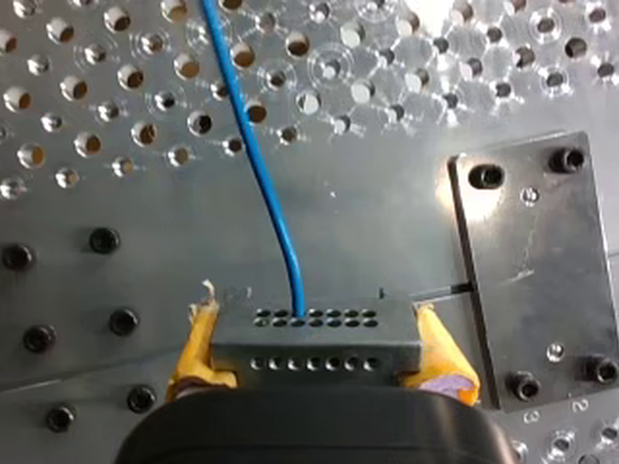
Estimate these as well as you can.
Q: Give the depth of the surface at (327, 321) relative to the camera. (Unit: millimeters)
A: Around 115 millimeters.
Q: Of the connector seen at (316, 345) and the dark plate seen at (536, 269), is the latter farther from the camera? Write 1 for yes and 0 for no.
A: 1
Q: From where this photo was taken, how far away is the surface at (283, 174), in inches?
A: Around 8.4 inches.
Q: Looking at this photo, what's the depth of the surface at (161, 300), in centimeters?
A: Around 21.3 centimeters.
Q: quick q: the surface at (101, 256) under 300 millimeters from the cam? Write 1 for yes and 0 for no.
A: 1
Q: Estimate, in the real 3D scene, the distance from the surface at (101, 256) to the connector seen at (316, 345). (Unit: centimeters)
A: Around 12.8 centimeters.
